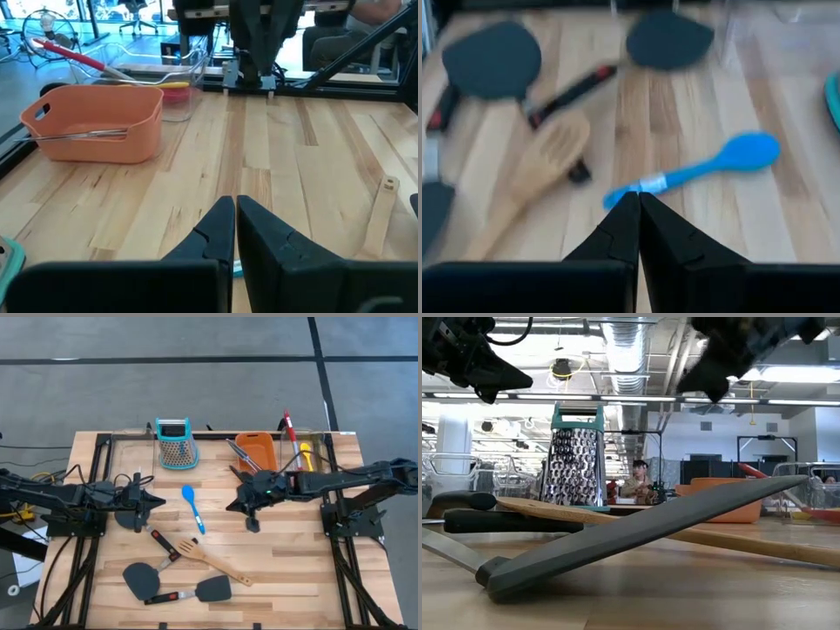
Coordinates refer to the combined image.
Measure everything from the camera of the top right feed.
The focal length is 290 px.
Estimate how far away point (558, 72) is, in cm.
42.6
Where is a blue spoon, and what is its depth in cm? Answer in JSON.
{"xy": [701, 170], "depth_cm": 30.5}
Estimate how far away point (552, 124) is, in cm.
33.3
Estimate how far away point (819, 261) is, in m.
0.258
